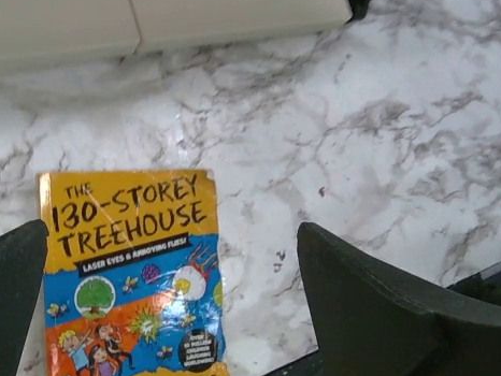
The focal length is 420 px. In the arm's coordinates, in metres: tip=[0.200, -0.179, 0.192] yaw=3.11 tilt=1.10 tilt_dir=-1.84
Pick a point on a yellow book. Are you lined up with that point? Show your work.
Yellow book: pixel (133, 286)
Going straight down, the gripper lands at: (84, 241)
Offset right in the picture ≈ 0.037 m
Offset up in the picture ≈ -0.032 m
Picture right, in the arm's axes = (cos(yaw), sin(yaw)) = (cos(3.11), sin(3.11)) = (-1.000, 0.032)
Picture up, in the arm's axes = (-sin(yaw), cos(yaw)) = (-0.032, -1.000)
Move = offset right × picture right + offset up × picture up = 0.037 × (-1.000, 0.032) + (-0.032) × (-0.032, -1.000) = (-0.036, 0.033) m
New position = tip + move = (0.200, -0.179) + (-0.036, 0.033) = (0.164, -0.146) m
Length of the move = √((-0.036)² + 0.033²) = 0.049 m
Lined up (within 0.02 m)? 0.049 ≥ 0.02, so no
